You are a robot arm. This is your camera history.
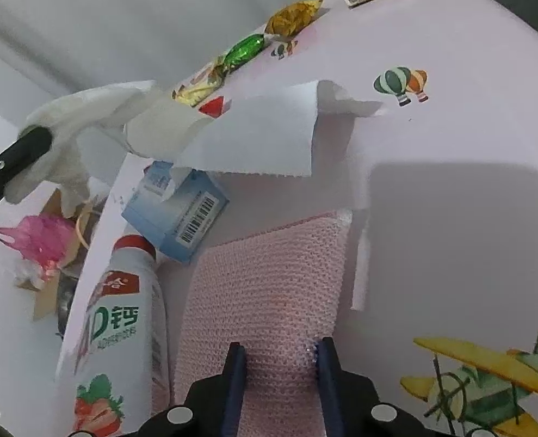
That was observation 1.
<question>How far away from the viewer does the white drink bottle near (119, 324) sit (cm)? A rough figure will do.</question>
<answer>19 cm.</answer>
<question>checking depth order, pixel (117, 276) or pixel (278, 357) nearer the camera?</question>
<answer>Pixel (278, 357).</answer>
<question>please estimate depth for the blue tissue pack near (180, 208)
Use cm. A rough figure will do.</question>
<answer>25 cm.</answer>
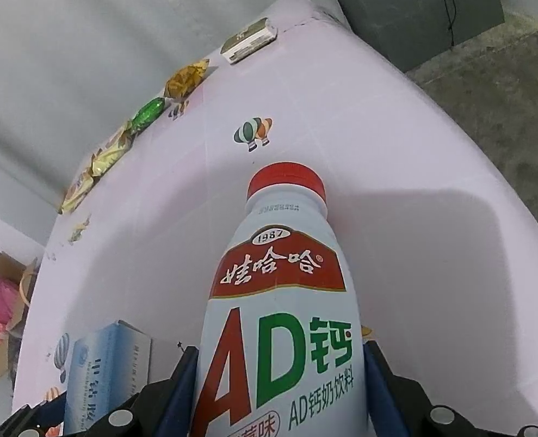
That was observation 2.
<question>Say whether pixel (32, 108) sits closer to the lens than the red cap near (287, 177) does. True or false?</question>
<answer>False.</answer>
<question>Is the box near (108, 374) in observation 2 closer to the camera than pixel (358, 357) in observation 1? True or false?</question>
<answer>False.</answer>
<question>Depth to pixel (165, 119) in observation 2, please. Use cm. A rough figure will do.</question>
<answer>47 cm.</answer>
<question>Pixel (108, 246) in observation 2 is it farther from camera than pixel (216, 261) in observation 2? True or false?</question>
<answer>True.</answer>
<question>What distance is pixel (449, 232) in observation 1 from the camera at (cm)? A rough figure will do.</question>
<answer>14 cm.</answer>
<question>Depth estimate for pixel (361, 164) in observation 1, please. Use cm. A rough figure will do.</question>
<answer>20 cm.</answer>
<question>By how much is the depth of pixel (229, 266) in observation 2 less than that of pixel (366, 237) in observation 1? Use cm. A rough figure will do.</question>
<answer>5 cm.</answer>
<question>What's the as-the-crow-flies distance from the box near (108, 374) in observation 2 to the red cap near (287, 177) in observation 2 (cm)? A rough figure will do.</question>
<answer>16 cm.</answer>
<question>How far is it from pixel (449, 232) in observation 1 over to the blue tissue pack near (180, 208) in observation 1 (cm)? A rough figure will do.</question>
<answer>19 cm.</answer>
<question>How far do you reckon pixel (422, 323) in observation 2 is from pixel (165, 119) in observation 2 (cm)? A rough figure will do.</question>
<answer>45 cm.</answer>
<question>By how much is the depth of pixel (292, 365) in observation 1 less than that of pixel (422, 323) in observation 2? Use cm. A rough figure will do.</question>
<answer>2 cm.</answer>
